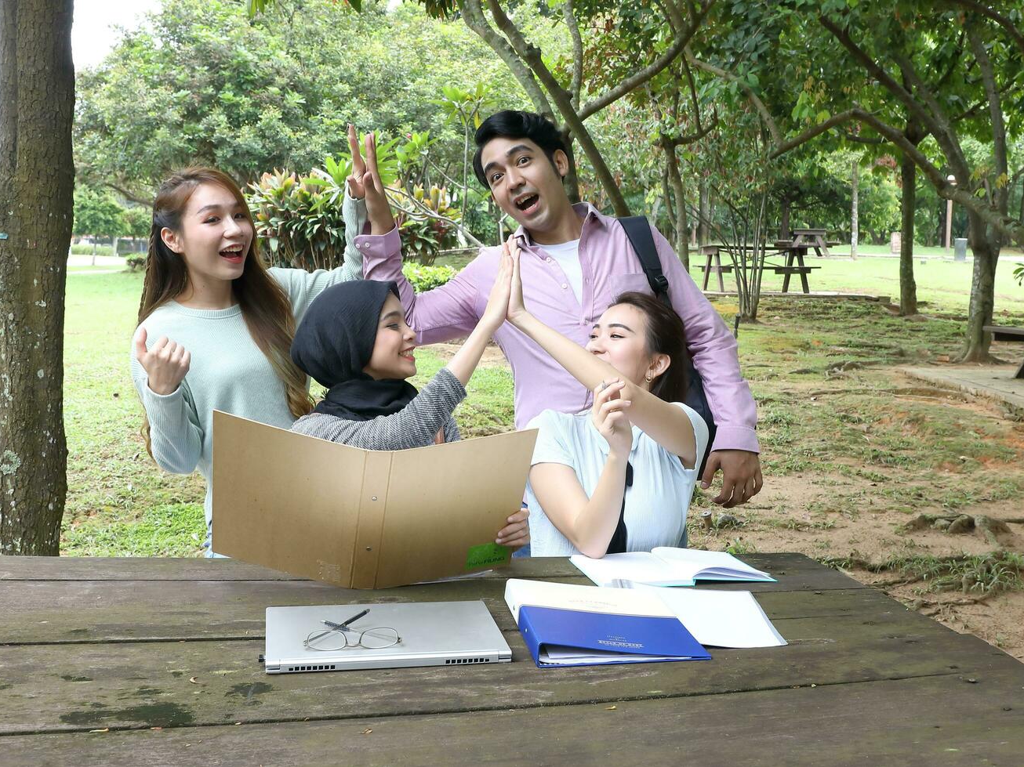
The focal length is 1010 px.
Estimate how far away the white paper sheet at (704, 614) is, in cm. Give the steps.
Endpoints: (623, 583), (786, 643)
Actual size ≈ 28.8 cm
Size in pixels = √((786 - 623)² + (643 - 583)²) = 174 px
Distance from the camera = focal length × actual size / size in pixels = 1010 × 28.8 / 174 = 167.2 cm
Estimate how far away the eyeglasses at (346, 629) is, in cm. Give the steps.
Endpoints: (302, 642), (401, 638)
Actual size ≈ 14.5 cm
Size in pixels = √((401 - 302)² + (642 - 638)²) = 99 px
Distance from the camera = focal length × actual size / size in pixels = 1010 × 14.5 / 99 = 147.9 cm
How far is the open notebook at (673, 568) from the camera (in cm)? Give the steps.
Endpoints: (580, 571), (764, 572)
Actual size ≈ 34.7 cm
Size in pixels = √((764 - 580)² + (572 - 571)²) = 184 px
Distance from the camera = focal length × actual size / size in pixels = 1010 × 34.7 / 184 = 190.5 cm
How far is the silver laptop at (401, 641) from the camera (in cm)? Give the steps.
Endpoints: (265, 641), (502, 633)
Actual size ≈ 34.9 cm
Size in pixels = √((502 - 265)² + (641 - 633)²) = 237 px
Distance from the camera = focal length × actual size / size in pixels = 1010 × 34.9 / 237 = 148.7 cm
